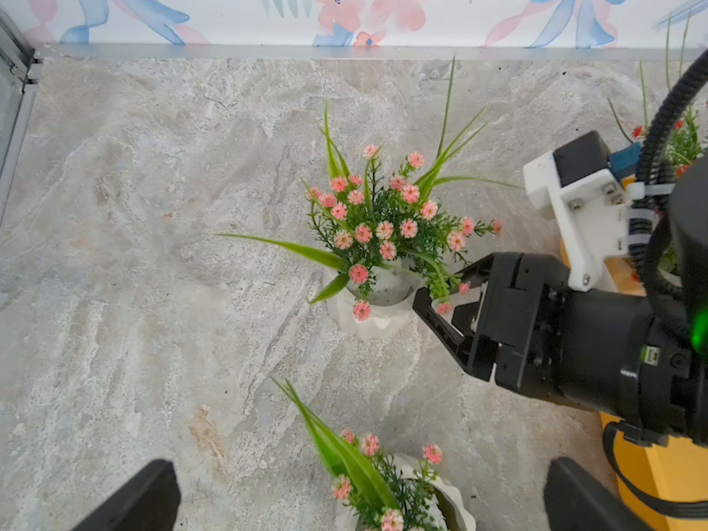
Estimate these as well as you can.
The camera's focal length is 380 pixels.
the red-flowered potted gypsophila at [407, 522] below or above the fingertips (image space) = below
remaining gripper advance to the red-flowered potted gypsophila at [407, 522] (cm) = 4.6
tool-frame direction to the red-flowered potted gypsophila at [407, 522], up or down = down
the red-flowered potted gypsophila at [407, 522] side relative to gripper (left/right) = right
